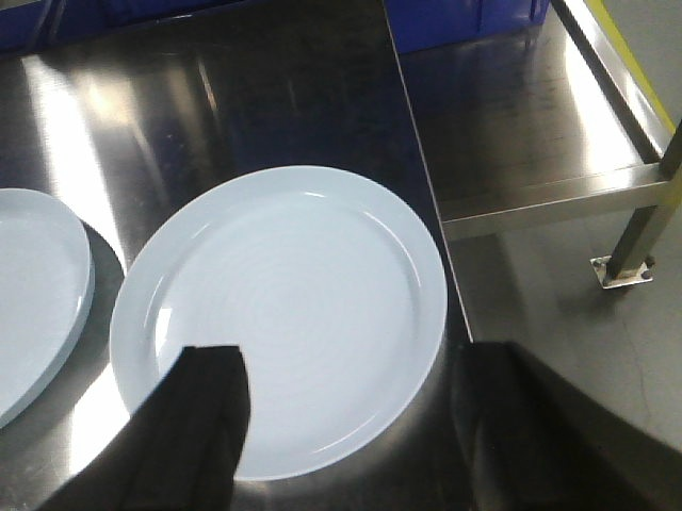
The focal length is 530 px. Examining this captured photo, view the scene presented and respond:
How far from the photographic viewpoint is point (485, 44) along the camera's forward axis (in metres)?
1.074

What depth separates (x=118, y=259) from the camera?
0.346m

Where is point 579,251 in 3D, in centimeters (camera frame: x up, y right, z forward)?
(-3.5, 53.8, 120.2)

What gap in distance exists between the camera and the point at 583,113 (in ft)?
2.988

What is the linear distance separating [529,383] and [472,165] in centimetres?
83.4

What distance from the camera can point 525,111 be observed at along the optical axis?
37.11 inches

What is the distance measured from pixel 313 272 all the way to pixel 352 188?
0.188 feet

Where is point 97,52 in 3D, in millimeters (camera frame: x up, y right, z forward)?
(166, -219, 484)

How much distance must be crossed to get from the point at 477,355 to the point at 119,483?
0.212 ft

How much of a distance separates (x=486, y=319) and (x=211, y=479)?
1.135 m

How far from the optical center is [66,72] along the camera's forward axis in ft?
1.557

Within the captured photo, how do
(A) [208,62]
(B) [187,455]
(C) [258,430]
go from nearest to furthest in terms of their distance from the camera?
(B) [187,455]
(C) [258,430]
(A) [208,62]

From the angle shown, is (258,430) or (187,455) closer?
(187,455)

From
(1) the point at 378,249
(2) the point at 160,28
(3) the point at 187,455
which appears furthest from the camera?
(2) the point at 160,28

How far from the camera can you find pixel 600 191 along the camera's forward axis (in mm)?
796

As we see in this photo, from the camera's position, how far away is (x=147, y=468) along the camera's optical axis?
0.077 metres

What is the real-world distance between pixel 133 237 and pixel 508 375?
0.307 m

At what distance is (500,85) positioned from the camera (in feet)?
3.264

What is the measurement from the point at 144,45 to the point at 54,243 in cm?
21.3

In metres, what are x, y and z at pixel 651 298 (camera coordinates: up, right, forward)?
(-0.129, 0.644, 1.107)

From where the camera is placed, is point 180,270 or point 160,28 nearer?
point 180,270

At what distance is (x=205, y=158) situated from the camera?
38.6cm
